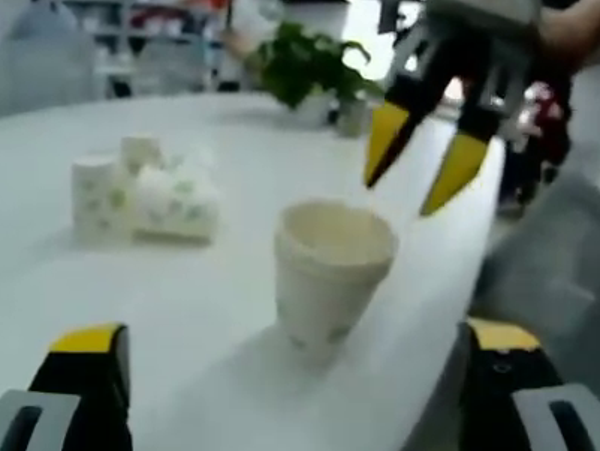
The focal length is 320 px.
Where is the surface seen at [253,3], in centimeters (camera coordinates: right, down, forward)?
(-23.0, -114.0, 135.1)

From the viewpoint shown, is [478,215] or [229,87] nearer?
[478,215]

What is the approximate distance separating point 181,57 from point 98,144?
2.447 meters

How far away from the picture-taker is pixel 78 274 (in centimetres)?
23.2

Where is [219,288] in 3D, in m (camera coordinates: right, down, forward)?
(-0.068, 0.055, 0.263)

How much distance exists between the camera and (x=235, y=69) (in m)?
1.427

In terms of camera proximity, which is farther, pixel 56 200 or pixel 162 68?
pixel 162 68

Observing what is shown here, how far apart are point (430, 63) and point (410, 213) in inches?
12.86

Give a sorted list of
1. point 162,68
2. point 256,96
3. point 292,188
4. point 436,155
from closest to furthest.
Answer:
point 292,188, point 436,155, point 256,96, point 162,68

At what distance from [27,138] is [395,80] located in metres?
0.764

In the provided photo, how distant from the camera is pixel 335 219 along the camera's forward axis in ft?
0.705

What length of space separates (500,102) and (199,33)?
5428 millimetres

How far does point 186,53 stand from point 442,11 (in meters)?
2.964

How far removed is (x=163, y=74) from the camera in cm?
240.2

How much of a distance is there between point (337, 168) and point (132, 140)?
1.247 feet

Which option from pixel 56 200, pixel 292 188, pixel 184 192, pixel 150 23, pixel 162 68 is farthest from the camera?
pixel 150 23

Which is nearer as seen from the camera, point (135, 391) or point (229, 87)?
point (135, 391)

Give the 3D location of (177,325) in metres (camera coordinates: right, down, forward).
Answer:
(-0.089, 0.076, 0.217)

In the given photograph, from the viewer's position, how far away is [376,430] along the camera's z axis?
0.166m

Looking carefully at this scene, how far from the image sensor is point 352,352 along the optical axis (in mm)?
223

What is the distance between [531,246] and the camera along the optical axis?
0.309 m

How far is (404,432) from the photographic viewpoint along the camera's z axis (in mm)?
166

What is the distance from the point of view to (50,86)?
77.2 centimetres
